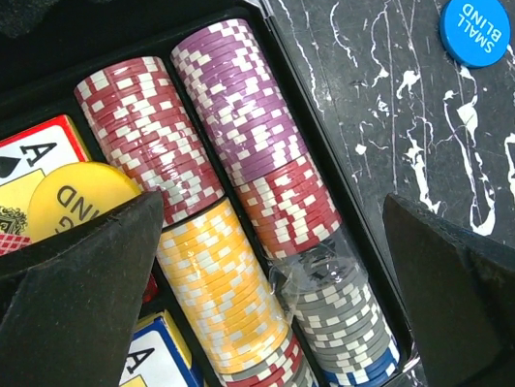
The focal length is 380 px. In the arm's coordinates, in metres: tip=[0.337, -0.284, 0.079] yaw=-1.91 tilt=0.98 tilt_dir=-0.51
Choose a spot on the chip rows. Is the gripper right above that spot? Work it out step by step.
Chip rows: pixel (275, 203)
Spot straight below the gripper: (263, 202)
Offset right in the image ≈ 0.004 m
Offset up in the image ≈ -0.001 m
Image right, in the arm's axes = (cos(yaw), sin(yaw)) = (cos(-1.91), sin(-1.91)) = (-0.333, -0.943)
Image up, in the arm's axes = (-sin(yaw), cos(yaw)) = (0.943, -0.333)
Move = offset right * image right + offset up * image up = 0.004 * (-0.333, -0.943) + (-0.001) * (0.943, -0.333) = (-0.002, -0.003) m
New position = tip + move = (0.337, -0.284) + (-0.002, -0.003) = (0.335, -0.287) m
Distance to move = sqrt((-0.002)^2 + (-0.003)^2) = 0.004 m
Lined up (within 0.02 m)? 0.004 < 0.02, so yes
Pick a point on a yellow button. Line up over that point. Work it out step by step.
Yellow button: pixel (72, 198)
Spot straight below the gripper: (263, 202)
Offset right in the image ≈ -0.078 m
Offset up in the image ≈ 0.001 m
Image right, in the arm's axes = (cos(yaw), sin(yaw)) = (cos(-1.91), sin(-1.91)) = (-0.333, -0.943)
Image up, in the arm's axes = (-sin(yaw), cos(yaw)) = (0.943, -0.333)
Move = offset right * image right + offset up * image up = -0.078 * (-0.333, -0.943) + 0.001 * (0.943, -0.333) = (0.027, 0.073) m
New position = tip + move = (0.337, -0.284) + (0.027, 0.073) = (0.364, -0.211) m
Distance to move = sqrt(0.027^2 + 0.073^2) = 0.078 m
Lined up to begin with (within 0.02 m)? 0.078 >= 0.02, so no
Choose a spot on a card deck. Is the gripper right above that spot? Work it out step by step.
Card deck: pixel (14, 164)
Spot straight below the gripper: (263, 202)
Offset right in the image ≈ -0.104 m
Offset up in the image ≈ 0.014 m
Image right, in the arm's axes = (cos(yaw), sin(yaw)) = (cos(-1.91), sin(-1.91)) = (-0.333, -0.943)
Image up, in the arm's axes = (-sin(yaw), cos(yaw)) = (0.943, -0.333)
Move = offset right * image right + offset up * image up = -0.104 * (-0.333, -0.943) + 0.014 * (0.943, -0.333) = (0.048, 0.093) m
New position = tip + move = (0.337, -0.284) + (0.048, 0.093) = (0.385, -0.191) m
Distance to move = sqrt(0.048^2 + 0.093^2) = 0.105 m
Lined up (within 0.02 m)? 0.105 >= 0.02, so no
